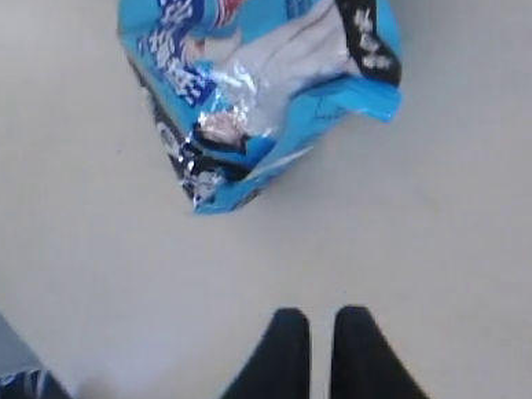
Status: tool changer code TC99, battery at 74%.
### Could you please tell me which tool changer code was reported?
The reported tool changer code is TC99.

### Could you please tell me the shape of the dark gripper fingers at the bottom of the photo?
The two fingers are narrow at their tips and widen towards the bottom edge of the photo.

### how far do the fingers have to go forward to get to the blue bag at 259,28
Approximately 104mm.

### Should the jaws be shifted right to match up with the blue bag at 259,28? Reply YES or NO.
NO.

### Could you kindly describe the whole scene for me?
A crinkled, mostly blue printed packet lies on a pale, plain surface near the top of the view. Two dark gripper fingers reach in from the bottom edge, and part of a greyish object shows in the lower left corner. The picture is rather blurry.

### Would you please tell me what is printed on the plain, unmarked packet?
The packet isn't actually plain, as it has printed pictures and lettering on it, though they are too blurry to read.

